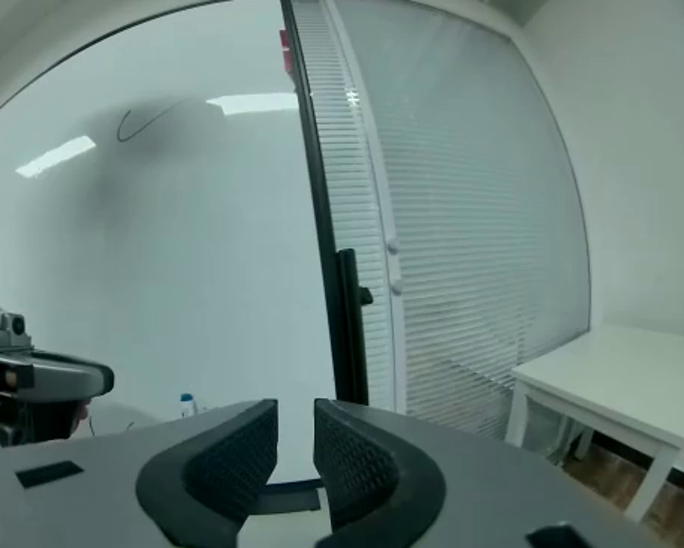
### Need depth of the point at (x=261, y=89) from the camera. I need it in centimeters. A rough figure will do.
26 cm

### how far away is the point at (x=288, y=211) from the camera in this shot
I need it in centimeters. A rough figure will do.
26 cm

### Which is farther away in this picture, the point at (x=457, y=327) or the point at (x=243, y=114)?
The point at (x=457, y=327)

### the depth at the point at (x=469, y=279) in centimeters? A rough figure will do.
64 cm

### Which has the lower depth value, the point at (x=342, y=147) or the point at (x=160, y=431)?
The point at (x=160, y=431)

